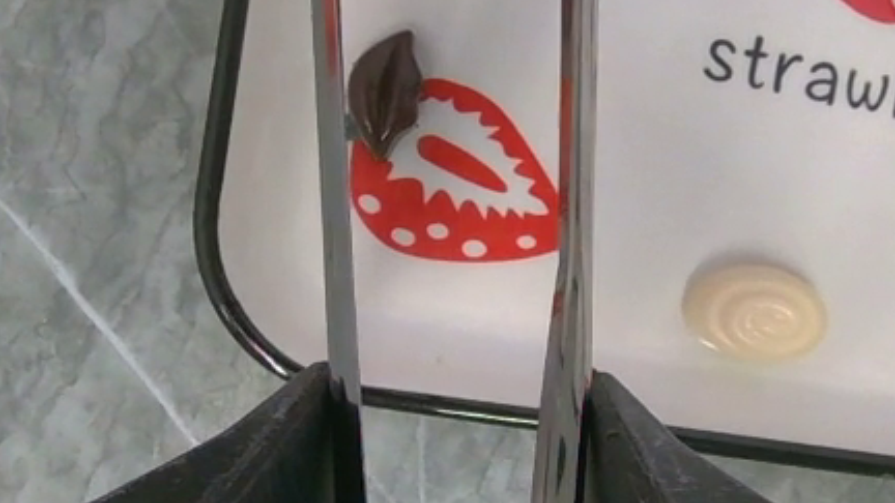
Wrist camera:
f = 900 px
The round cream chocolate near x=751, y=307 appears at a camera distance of 0.244 m.
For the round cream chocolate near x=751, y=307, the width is 0.026 m.
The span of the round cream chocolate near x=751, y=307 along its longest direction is 0.039 m.
